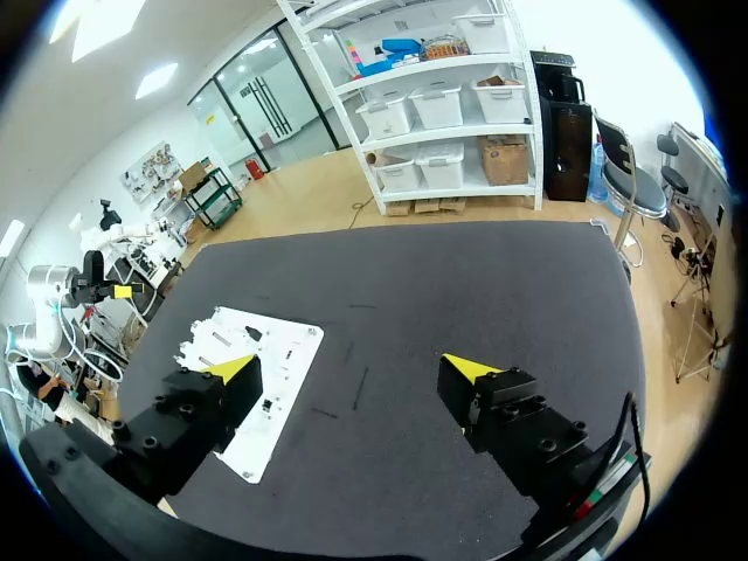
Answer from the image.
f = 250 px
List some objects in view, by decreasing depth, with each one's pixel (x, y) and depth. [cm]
red fire extinguisher: [251, 165]; 325.6 cm
brown cardboard box: [195, 173]; 252.9 cm
brown cardboard box: [395, 208]; 163.5 cm
brown cardboard box: [447, 203]; 144.9 cm
white plastic bin: [397, 171]; 140.5 cm
white metal shelf: [476, 184]; 131.4 cm
white plastic bin: [441, 165]; 126.1 cm
white plastic bin: [387, 115]; 112.9 cm
brown cardboard box: [504, 158]; 109.2 cm
white metal shelf: [475, 124]; 101.0 cm
white plastic bin: [437, 104]; 99.8 cm
white plastic bin: [499, 104]; 85.6 cm
white plastic panel: [286, 351]; 34.5 cm

